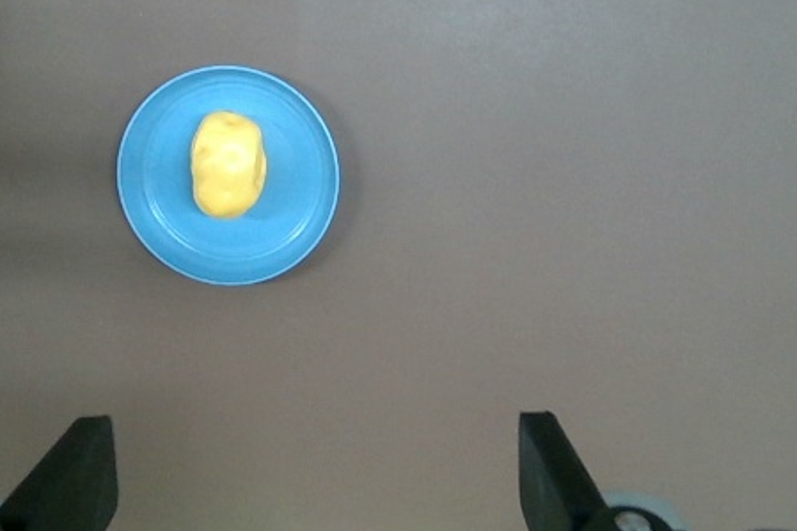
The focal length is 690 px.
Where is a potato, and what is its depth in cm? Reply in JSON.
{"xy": [226, 164], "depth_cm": 57.9}
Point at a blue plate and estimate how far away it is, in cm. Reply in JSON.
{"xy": [300, 217], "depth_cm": 63.2}
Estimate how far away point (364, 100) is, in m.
0.625
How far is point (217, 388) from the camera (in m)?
0.669
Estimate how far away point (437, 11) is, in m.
0.612
